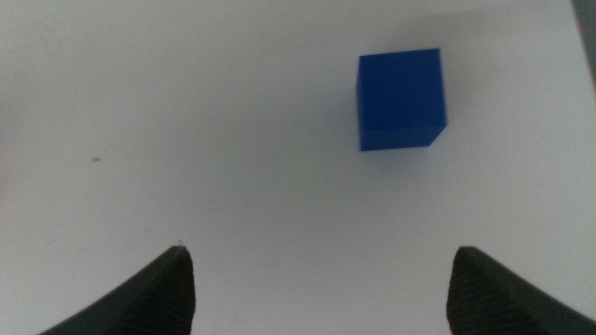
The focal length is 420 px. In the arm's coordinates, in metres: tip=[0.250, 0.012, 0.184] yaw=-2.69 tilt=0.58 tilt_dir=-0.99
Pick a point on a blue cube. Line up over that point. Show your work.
Blue cube: pixel (400, 100)
Where the gripper would land: (329, 268)
Error right in the picture ~ 0.044 m
Error up in the picture ~ 0.101 m
Picture right, in the arm's axes = (cos(yaw), sin(yaw)) = (cos(-2.69), sin(-2.69)) = (-0.900, -0.436)
Picture up, in the arm's axes = (-sin(yaw), cos(yaw)) = (0.436, -0.900)
Move = error right * picture right + error up * picture up = 0.044 * (-0.900, -0.436) + 0.101 * (0.436, -0.900) = (0.004, -0.110) m
New position = tip + move = (0.250, 0.012) + (0.004, -0.110) = (0.254, -0.098) m
Length of the move = sqrt(0.004**2 + (-0.110)**2) = 0.110 m
Lined up before the move (within 0.02 m)? 0.110 >= 0.02, so no
